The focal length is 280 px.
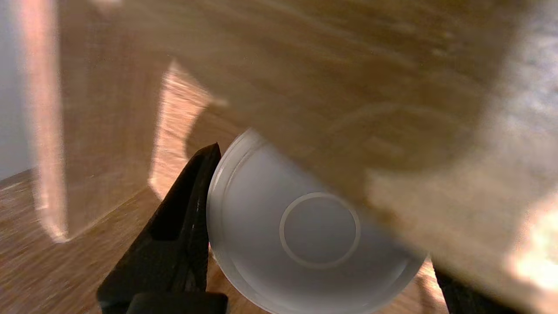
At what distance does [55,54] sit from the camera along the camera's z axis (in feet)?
0.294

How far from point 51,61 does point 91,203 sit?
85 mm

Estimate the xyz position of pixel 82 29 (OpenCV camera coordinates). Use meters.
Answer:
(-0.066, -0.043, 0.093)

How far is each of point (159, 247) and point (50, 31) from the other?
0.247ft

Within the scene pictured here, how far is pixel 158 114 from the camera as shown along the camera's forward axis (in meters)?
0.166

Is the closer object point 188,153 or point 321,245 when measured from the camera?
point 321,245

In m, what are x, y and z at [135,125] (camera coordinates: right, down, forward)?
(-0.076, -0.018, 0.148)

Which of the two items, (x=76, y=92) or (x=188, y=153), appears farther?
(x=188, y=153)

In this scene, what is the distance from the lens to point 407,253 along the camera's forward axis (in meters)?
0.085

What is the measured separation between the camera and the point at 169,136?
177 millimetres

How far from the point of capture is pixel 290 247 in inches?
3.39

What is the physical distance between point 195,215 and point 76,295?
11.5 centimetres

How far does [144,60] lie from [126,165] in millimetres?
65

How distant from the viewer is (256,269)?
0.087m

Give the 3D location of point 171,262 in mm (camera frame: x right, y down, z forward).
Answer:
(-25, 24, 65)

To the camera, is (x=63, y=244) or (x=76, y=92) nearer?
(x=76, y=92)

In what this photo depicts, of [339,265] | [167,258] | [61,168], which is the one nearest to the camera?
[167,258]

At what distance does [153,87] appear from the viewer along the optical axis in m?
0.146

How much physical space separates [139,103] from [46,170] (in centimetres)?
4.9

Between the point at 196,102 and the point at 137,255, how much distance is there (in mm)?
110

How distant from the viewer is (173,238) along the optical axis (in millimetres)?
72

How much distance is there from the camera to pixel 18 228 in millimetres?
131

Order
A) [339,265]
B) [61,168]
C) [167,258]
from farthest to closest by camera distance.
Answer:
[61,168]
[339,265]
[167,258]
